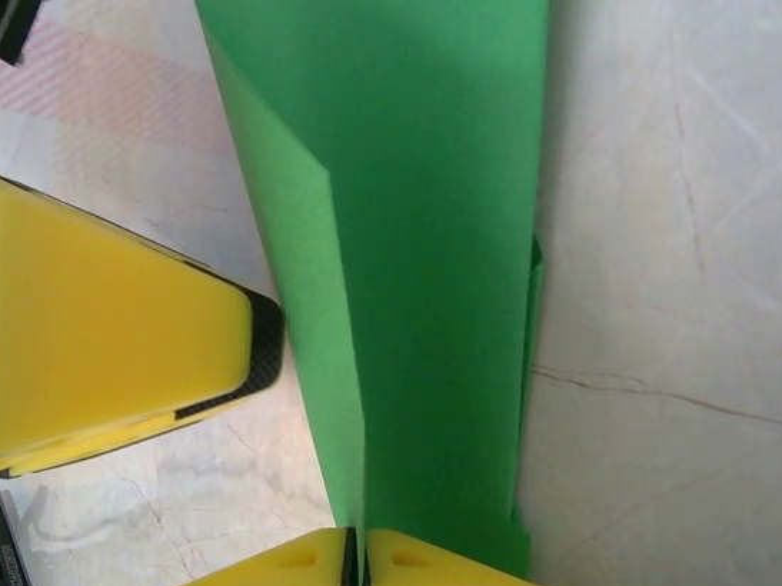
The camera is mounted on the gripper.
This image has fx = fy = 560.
The green paper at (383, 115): how far above or below the gripper axis, as the wrist camera sees it?
1) 65 mm down
2) 65 mm up
=> 2)
After a 60 mm push forward along its pointing axis, is the end effector still shy of the green paper?
1) Yes
2) No
=> 2)
Estimate how far the green paper sits to the left or right of the gripper tips.
=> 5 mm to the right
